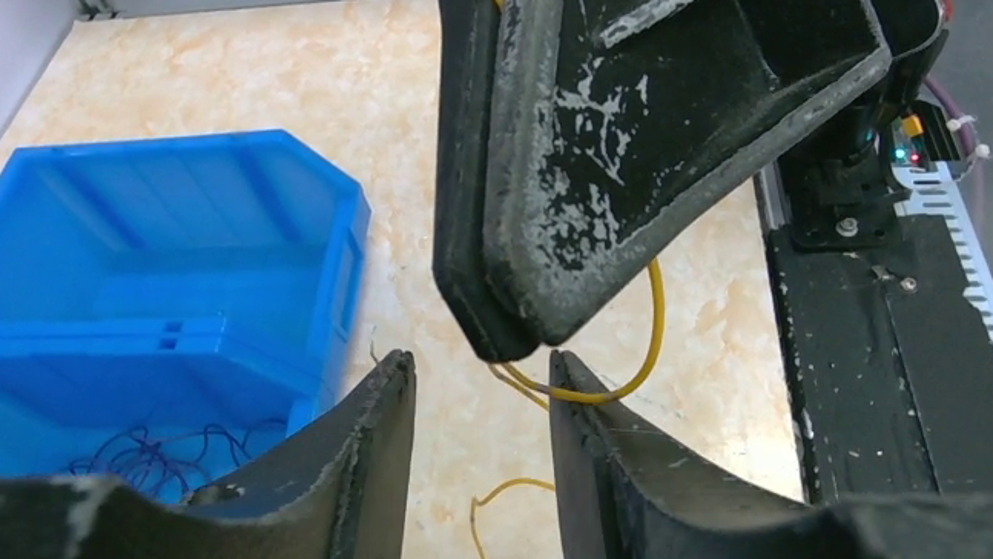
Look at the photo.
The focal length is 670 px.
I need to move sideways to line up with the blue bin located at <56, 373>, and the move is 249 mm left.
